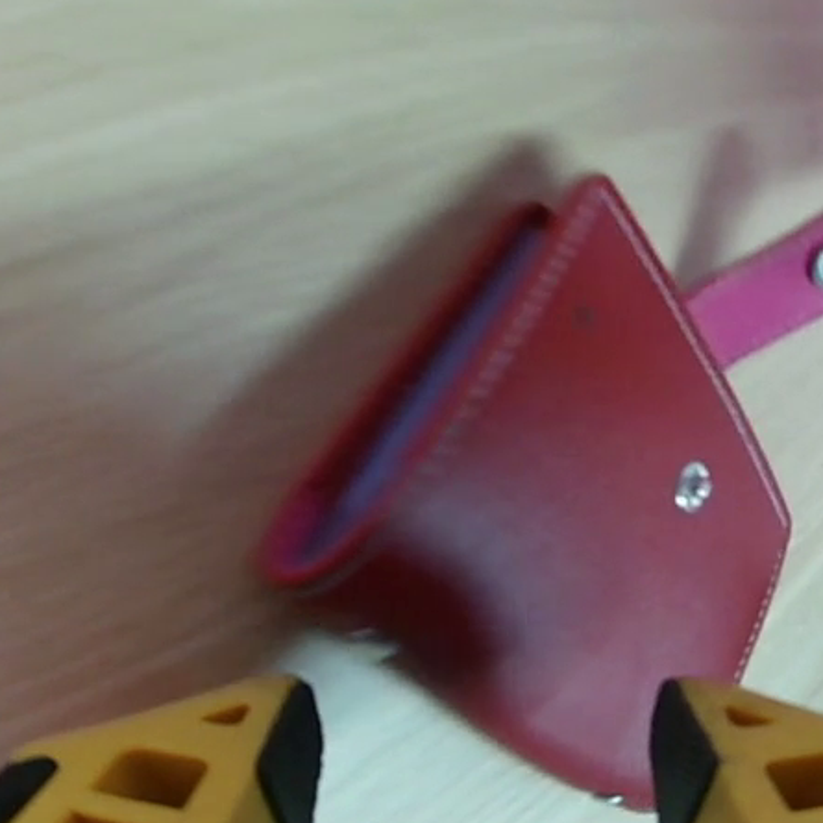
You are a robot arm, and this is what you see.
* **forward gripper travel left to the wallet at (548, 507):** 2.8 centimeters.
